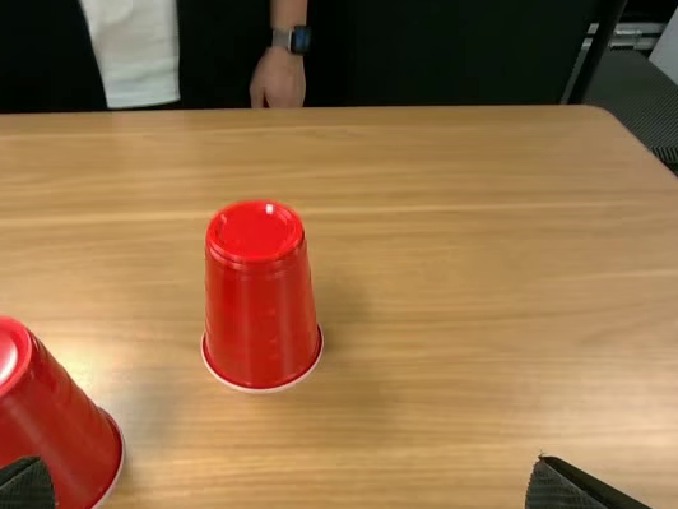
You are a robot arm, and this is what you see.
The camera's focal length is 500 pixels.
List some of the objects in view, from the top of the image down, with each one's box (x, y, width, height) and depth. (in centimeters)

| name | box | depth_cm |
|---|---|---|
| smartwatch | [271, 26, 40, 29] | 69.6 |
| red plastic cup | [201, 202, 121, 190] | 33.4 |

